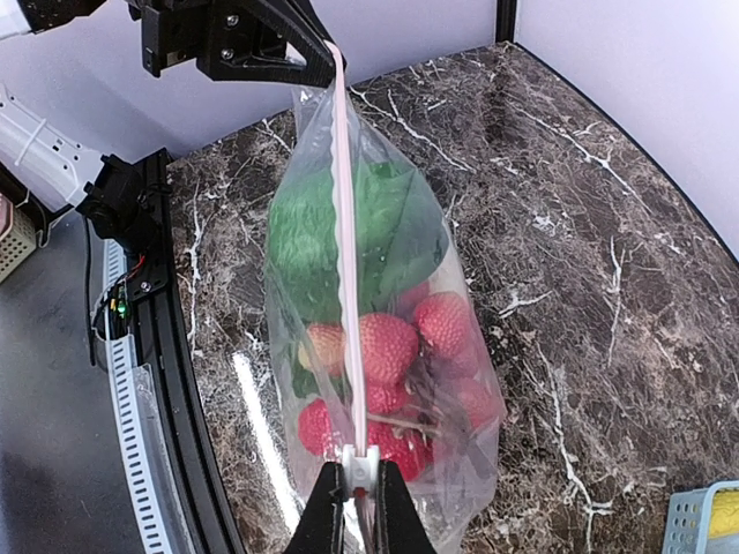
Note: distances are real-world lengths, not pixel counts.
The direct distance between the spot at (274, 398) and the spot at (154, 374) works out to 6.5 inches.
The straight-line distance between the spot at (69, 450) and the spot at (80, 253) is 12.9 inches.
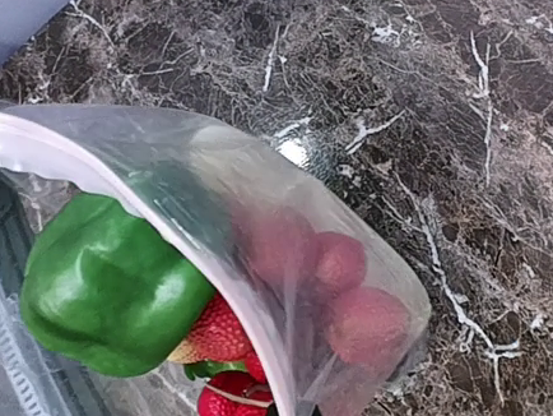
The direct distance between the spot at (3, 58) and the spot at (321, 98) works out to 22.4 inches.
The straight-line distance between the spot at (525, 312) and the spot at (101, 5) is 25.3 inches.
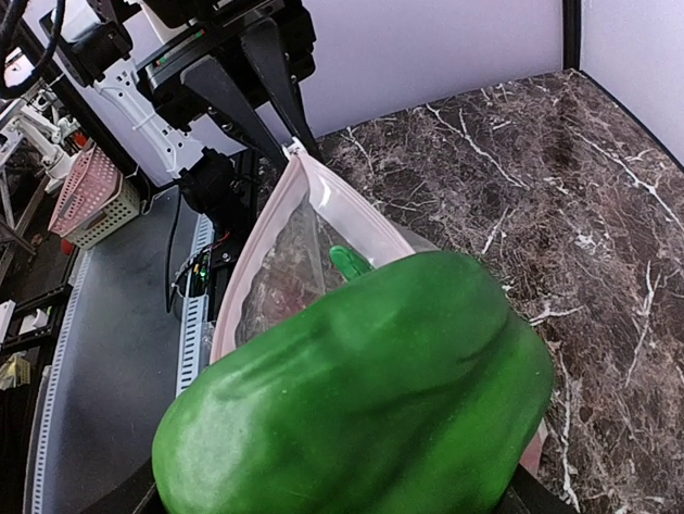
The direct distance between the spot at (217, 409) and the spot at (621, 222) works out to 21.0 inches.
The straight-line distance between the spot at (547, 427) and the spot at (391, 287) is 14.0 inches.
